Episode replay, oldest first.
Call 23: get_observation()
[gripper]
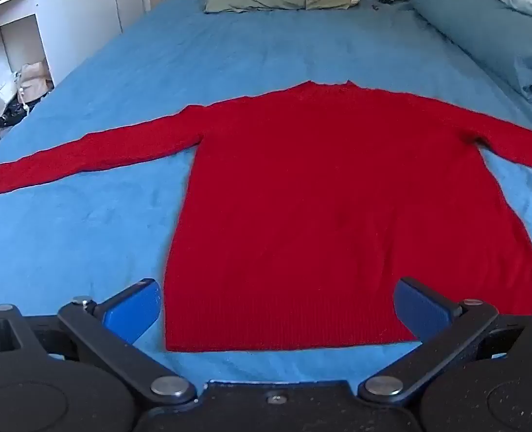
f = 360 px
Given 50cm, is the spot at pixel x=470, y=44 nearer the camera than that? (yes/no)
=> no
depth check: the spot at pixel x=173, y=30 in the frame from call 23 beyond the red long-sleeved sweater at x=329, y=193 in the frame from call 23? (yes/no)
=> yes
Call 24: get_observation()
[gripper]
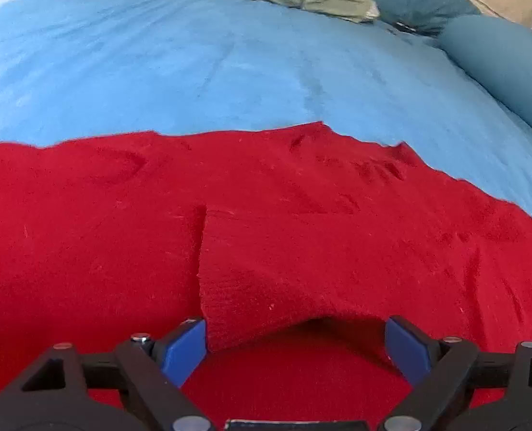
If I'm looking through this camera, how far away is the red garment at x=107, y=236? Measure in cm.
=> Somewhere near 16.5cm.
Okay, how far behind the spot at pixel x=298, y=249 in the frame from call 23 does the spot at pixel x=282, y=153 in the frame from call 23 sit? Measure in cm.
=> By about 12.9cm.
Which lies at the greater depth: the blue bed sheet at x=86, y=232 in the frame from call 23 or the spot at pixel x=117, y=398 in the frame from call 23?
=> That's the blue bed sheet at x=86, y=232 in the frame from call 23.
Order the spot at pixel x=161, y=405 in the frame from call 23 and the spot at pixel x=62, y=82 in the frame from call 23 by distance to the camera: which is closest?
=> The spot at pixel x=161, y=405 in the frame from call 23 is closest.
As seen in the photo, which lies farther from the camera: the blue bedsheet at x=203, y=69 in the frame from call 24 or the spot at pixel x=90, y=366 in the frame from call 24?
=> The blue bedsheet at x=203, y=69 in the frame from call 24.
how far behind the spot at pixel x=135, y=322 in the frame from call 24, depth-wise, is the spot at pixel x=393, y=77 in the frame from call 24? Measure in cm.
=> About 38.3cm further away.
